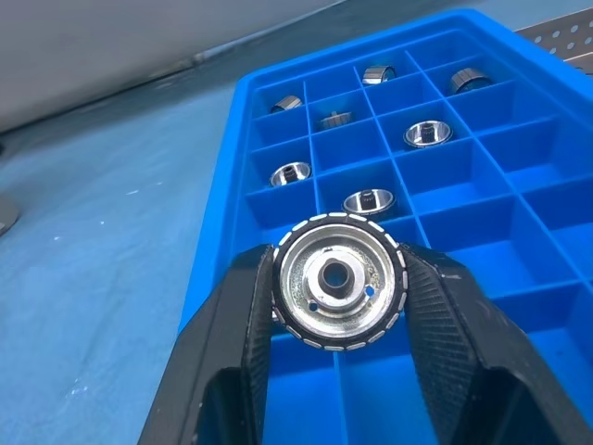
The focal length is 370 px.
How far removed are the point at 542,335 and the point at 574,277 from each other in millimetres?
28

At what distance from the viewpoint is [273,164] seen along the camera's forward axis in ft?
0.91

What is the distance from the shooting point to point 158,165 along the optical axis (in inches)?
16.19

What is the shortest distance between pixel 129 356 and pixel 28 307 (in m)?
0.14

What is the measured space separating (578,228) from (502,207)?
4.1 centimetres

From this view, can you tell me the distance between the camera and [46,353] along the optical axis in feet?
0.82

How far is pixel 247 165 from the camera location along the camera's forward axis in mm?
259

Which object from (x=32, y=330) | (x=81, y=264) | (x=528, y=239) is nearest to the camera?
(x=528, y=239)

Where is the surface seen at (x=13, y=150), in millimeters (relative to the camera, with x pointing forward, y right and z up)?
(635, -505, 138)

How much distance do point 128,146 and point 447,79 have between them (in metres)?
0.40

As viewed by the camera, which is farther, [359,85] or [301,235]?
[359,85]

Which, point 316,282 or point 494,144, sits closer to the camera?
point 316,282

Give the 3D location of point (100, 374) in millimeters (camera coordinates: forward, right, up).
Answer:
(222, -122, -90)

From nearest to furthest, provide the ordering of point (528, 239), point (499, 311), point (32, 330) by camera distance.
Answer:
point (499, 311)
point (528, 239)
point (32, 330)

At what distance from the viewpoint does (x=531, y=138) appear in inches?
8.33

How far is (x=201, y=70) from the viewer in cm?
63.3

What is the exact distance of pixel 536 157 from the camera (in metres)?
0.22

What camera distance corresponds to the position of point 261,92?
0.34m

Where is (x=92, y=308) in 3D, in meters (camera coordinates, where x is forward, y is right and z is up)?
(0.271, -0.154, -0.060)

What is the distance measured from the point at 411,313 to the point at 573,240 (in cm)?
13.4

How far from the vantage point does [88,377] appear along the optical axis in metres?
0.22

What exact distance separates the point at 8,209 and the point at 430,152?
45.3 cm

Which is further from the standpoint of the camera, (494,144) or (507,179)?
(494,144)
